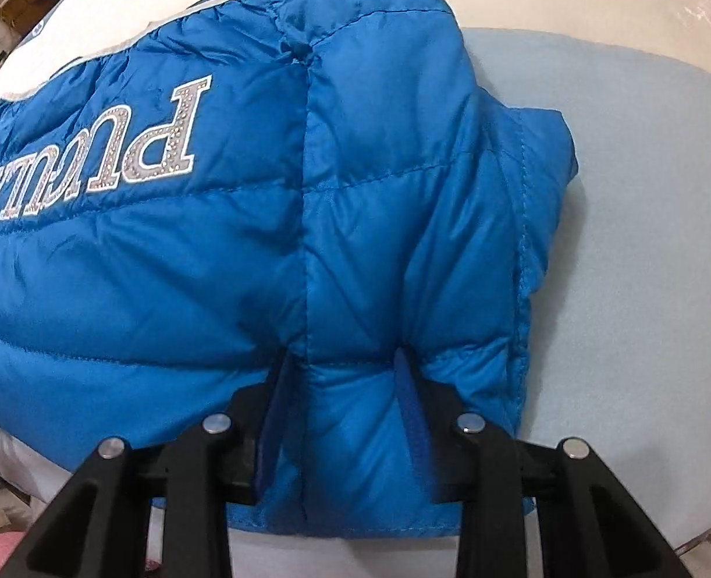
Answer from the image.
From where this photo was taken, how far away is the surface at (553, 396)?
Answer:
about 5.8 inches
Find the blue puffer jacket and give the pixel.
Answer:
(228, 216)
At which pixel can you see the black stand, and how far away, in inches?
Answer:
no black stand visible
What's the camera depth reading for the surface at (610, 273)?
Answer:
about 6.0 inches
